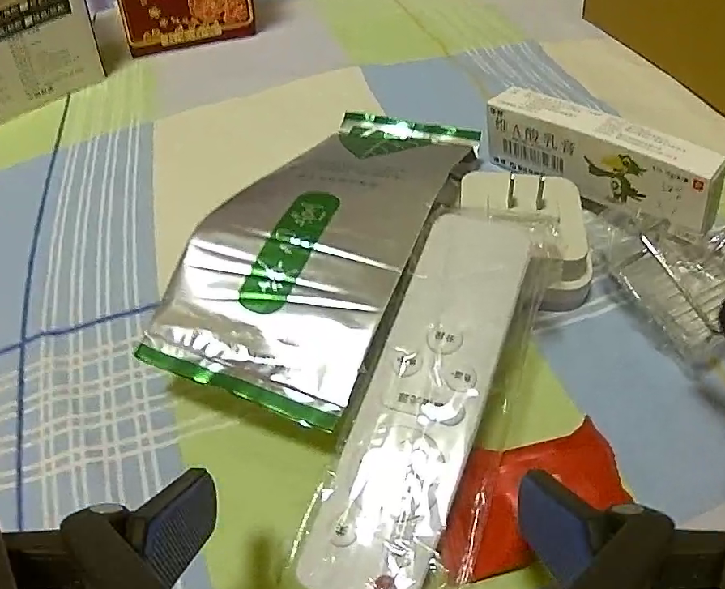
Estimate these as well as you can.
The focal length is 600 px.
| viewer distance to point (x=639, y=567) | 0.075 meters |
| point (x=616, y=446) distance from point (x=689, y=257) | 0.096 meters |
| spatial distance point (x=639, y=567) to point (x=190, y=324) | 0.175 meters |
| depth of point (x=279, y=125) | 0.360 meters |
